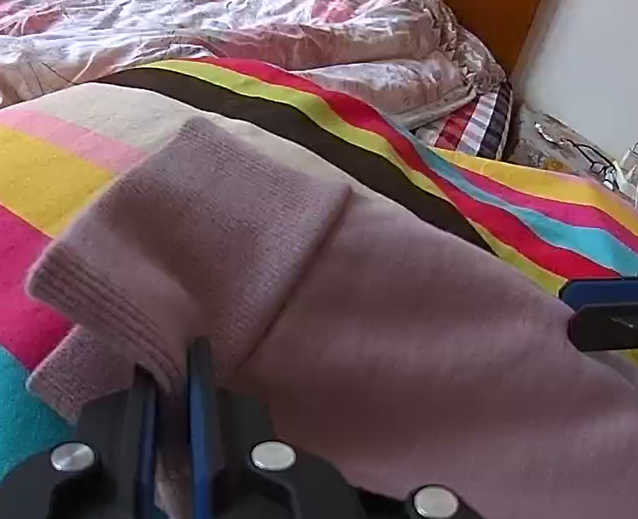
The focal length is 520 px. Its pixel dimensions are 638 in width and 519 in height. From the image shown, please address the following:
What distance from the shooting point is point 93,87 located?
0.284m

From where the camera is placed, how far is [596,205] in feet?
1.519

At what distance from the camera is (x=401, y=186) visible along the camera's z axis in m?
0.278

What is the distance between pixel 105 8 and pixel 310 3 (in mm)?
488

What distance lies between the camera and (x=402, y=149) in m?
0.367

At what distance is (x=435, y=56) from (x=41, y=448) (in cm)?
122.8

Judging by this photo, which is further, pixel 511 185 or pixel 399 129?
pixel 511 185

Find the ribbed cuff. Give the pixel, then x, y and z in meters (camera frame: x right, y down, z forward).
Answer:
[178,247], at (-0.038, -0.003, 0.138)

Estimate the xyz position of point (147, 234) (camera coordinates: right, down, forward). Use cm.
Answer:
(-4.6, -0.6, 13.4)

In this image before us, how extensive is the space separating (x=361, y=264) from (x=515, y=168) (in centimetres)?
39.0

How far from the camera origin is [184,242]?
140 mm

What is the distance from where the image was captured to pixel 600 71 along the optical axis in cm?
137.4

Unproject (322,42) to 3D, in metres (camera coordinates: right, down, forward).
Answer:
(0.020, -0.363, 0.838)

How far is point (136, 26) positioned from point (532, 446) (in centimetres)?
81.7

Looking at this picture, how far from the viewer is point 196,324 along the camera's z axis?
0.417 feet

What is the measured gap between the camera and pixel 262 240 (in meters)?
0.157

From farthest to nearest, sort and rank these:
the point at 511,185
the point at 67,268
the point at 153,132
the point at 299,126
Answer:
the point at 511,185 > the point at 299,126 > the point at 153,132 > the point at 67,268

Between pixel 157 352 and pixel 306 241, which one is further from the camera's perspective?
pixel 306 241
